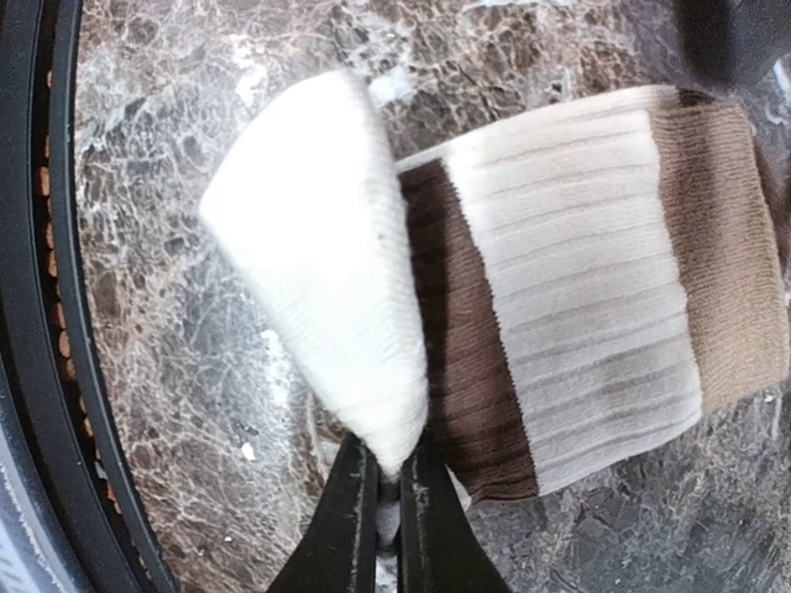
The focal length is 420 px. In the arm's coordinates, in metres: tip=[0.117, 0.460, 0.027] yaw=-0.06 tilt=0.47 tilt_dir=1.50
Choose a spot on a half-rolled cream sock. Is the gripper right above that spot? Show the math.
Half-rolled cream sock: at (303, 206)
Where the gripper would land: (388, 416)
Offset right in the picture ≈ -0.012 m
Offset up in the picture ≈ 0.045 m
Picture right, in the arm's axes = (cos(yaw), sin(yaw)) = (cos(-0.06), sin(-0.06)) = (0.998, -0.060)
Picture up, in the arm's axes = (-sin(yaw), cos(yaw)) = (0.060, 0.998)
Move = offset right × picture right + offset up × picture up = -0.012 × (0.998, -0.060) + 0.045 × (0.060, 0.998) = (-0.009, 0.046) m
Target = tip + move = (0.117, 0.460) + (-0.009, 0.046) = (0.108, 0.506) m
Distance to move = √((-0.009)² + 0.046²) = 0.047 m
Lined up (within 0.02 m)? 0.047 ≥ 0.02, so no
